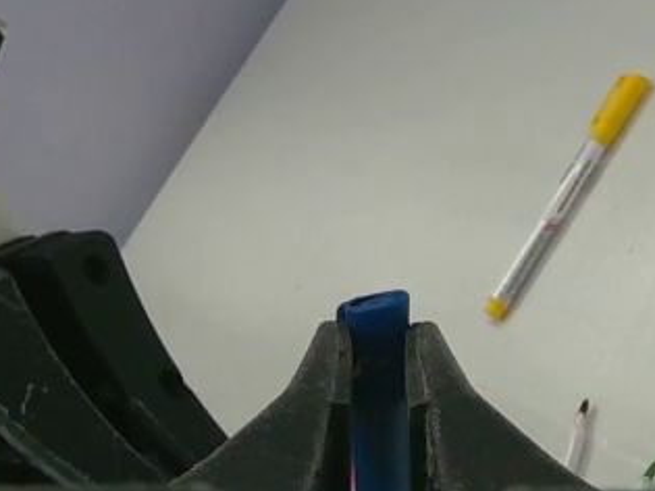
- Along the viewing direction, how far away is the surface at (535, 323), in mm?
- ~371 millimeters
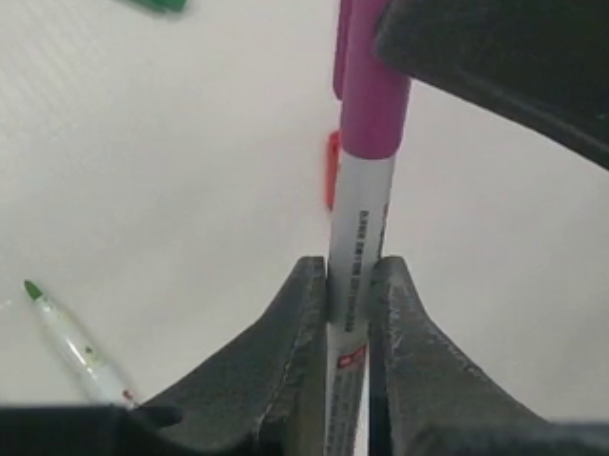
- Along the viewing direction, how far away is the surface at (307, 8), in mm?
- ~322 millimeters
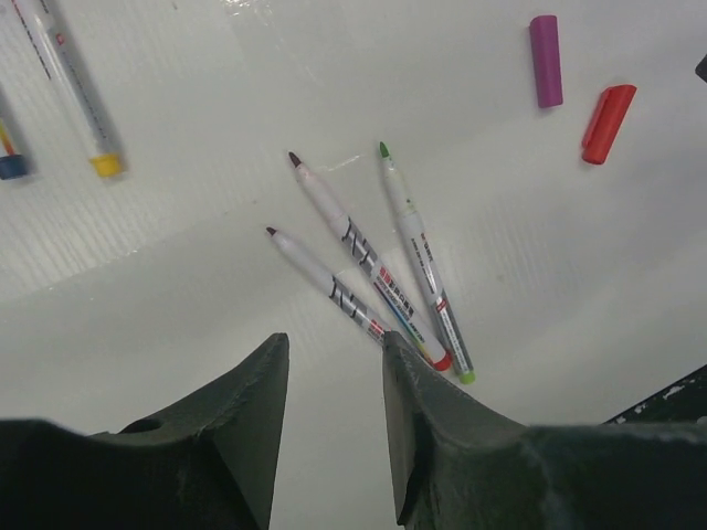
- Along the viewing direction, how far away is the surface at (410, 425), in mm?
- ~75 millimeters
